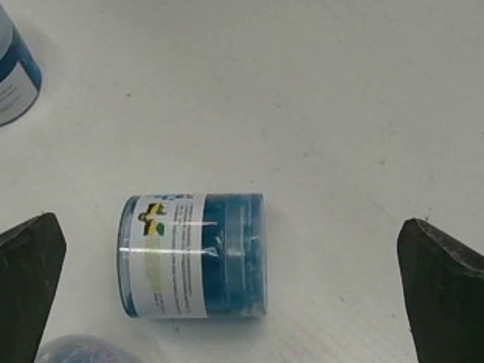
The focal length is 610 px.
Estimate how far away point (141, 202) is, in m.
0.306
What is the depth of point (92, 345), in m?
0.289
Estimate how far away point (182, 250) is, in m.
0.289
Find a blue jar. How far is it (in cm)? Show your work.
Position in the image: (190, 248)
Edge pixels: (118, 255), (264, 255)
Span in pixels = 264 - 118 = 146 px
Physical span ≈ 7.0 cm
Depth = focal length * physical span / span in pixels = 610 * 7.0 / 146 = 29.2 cm
